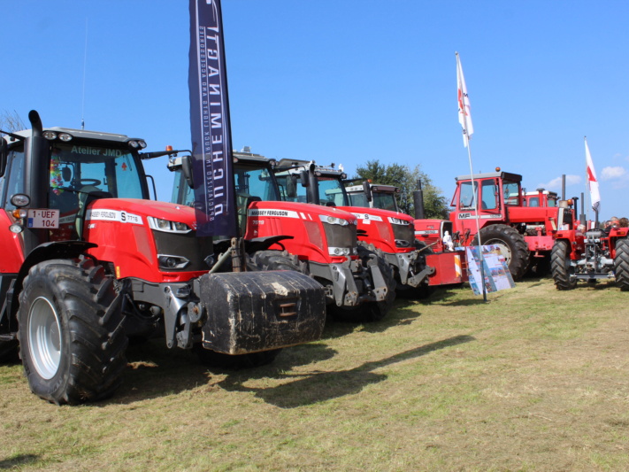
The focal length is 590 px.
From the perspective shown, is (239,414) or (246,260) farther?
(246,260)

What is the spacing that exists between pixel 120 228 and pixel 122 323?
3.61 feet

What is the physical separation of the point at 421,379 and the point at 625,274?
24.6ft

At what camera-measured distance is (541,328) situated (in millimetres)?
7269

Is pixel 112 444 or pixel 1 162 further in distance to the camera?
pixel 1 162

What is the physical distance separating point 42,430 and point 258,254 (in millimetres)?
3200

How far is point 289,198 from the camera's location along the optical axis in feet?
30.2

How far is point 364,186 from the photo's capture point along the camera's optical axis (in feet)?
36.1

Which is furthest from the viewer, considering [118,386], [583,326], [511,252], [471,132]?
[511,252]

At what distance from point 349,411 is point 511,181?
11608mm

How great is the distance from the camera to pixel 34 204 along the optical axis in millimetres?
4937

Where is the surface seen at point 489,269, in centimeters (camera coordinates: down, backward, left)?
(60, -1042, -311)

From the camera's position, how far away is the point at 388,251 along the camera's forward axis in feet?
32.1

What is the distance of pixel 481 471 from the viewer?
3.06 metres

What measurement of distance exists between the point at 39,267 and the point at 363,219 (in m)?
6.23

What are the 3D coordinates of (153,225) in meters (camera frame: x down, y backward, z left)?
(-0.09, -4.89, 1.35)

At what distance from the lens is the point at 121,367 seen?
4.28 metres

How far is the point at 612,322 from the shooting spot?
7571 mm

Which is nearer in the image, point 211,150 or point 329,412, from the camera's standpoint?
point 329,412

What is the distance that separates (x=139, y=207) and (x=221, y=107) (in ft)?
3.62

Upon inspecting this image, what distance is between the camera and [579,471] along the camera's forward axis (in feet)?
9.90

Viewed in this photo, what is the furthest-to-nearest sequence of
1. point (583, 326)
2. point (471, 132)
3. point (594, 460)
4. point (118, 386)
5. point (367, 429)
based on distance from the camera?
point (471, 132) → point (583, 326) → point (118, 386) → point (367, 429) → point (594, 460)

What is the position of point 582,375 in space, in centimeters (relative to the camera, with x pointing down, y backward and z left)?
(117, -493, -225)
